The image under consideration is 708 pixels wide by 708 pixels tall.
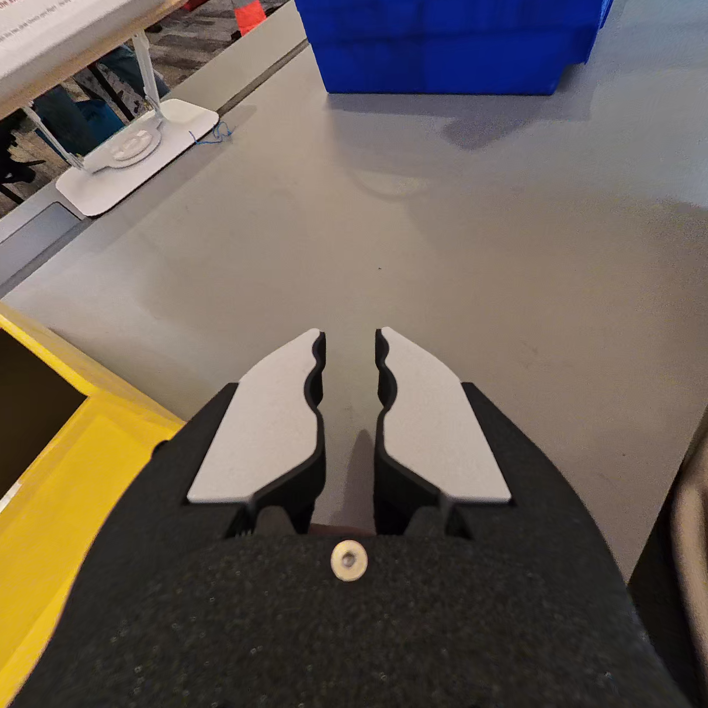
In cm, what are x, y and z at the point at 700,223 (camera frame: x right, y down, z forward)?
(23.7, -8.9, 20.3)

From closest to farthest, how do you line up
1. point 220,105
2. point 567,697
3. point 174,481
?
point 567,697, point 174,481, point 220,105

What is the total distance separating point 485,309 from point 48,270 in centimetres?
47.7

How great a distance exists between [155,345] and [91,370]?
10.4 centimetres

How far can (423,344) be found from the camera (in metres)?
0.21

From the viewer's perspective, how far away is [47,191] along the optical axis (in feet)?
1.43

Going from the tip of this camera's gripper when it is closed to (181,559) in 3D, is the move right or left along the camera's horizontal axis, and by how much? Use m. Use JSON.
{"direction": "left", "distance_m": 0.029}

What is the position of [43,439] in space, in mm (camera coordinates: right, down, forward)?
(-245, 67, 234)

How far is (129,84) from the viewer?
5.359 feet

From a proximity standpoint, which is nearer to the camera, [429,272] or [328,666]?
[328,666]

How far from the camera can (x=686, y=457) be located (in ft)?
0.51

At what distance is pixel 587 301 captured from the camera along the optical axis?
197 mm

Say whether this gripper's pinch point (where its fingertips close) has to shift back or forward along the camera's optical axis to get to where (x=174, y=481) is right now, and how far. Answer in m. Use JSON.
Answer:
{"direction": "back", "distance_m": 0.078}

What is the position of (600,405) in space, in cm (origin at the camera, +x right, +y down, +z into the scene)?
(14.0, 3.0, 16.9)

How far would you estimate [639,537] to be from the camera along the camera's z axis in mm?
142

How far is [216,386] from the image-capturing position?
0.755 feet

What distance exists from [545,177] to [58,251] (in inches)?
20.96

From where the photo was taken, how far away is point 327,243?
27.1cm

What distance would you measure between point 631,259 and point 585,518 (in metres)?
0.23

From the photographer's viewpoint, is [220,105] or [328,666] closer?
[328,666]

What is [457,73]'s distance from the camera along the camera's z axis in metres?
0.31

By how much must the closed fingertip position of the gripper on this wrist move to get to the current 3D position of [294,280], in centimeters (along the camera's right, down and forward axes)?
(-5.0, -5.4, 11.7)

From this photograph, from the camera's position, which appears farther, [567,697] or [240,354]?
[240,354]

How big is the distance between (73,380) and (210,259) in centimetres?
20.5

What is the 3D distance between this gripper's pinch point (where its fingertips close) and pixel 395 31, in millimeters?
350

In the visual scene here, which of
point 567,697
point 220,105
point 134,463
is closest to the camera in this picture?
point 567,697

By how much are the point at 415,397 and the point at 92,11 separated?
1.489 ft
